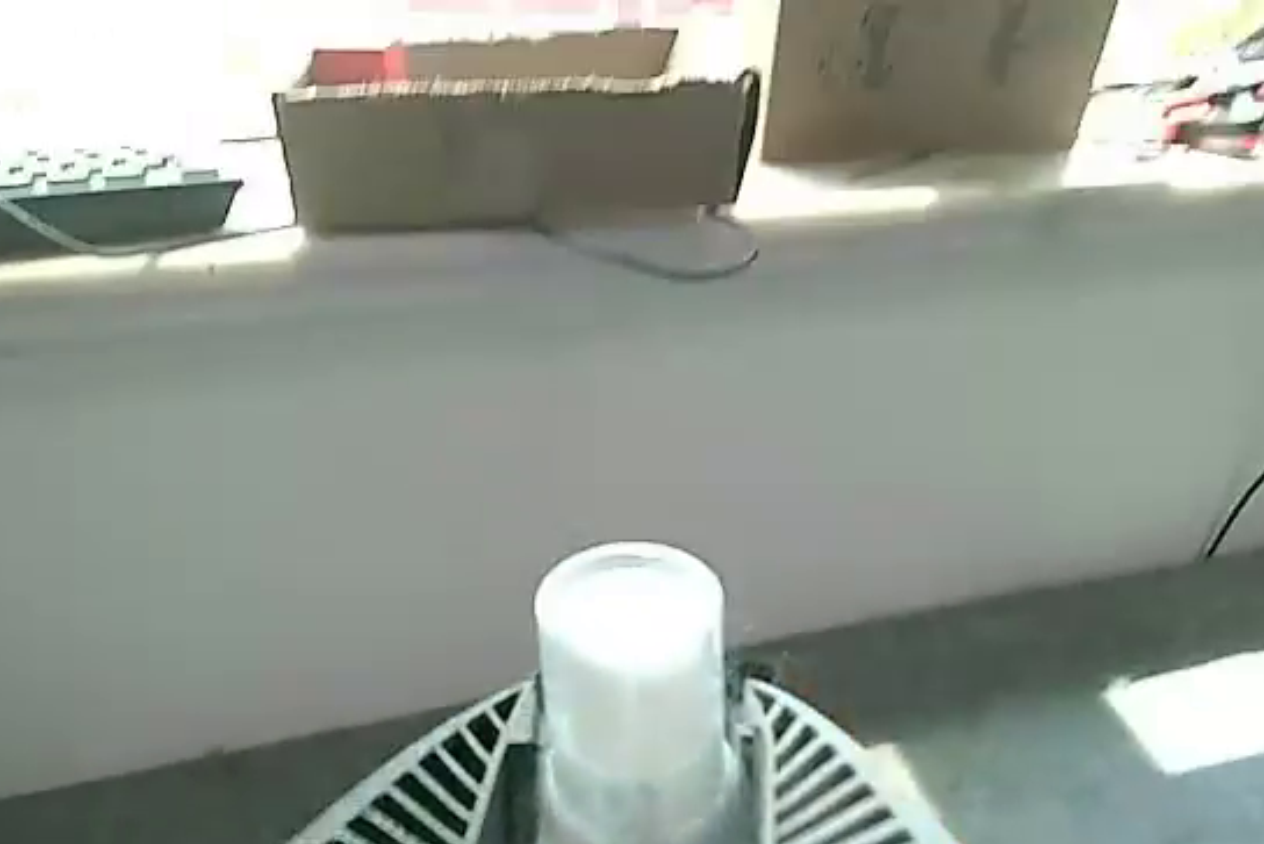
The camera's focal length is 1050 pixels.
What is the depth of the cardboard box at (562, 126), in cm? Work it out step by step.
Actual size ≈ 17.7 cm
Opposite edges: (285, 147), (753, 113)
Size in the image = √((753 − 285)² + (147 − 113)²) = 469 px
Depth = focal length × actual size ÷ size in the image = 1050 × 17.7 ÷ 469 = 39.6 cm
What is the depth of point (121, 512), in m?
0.48
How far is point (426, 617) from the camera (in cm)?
56.3
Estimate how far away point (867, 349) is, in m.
0.56
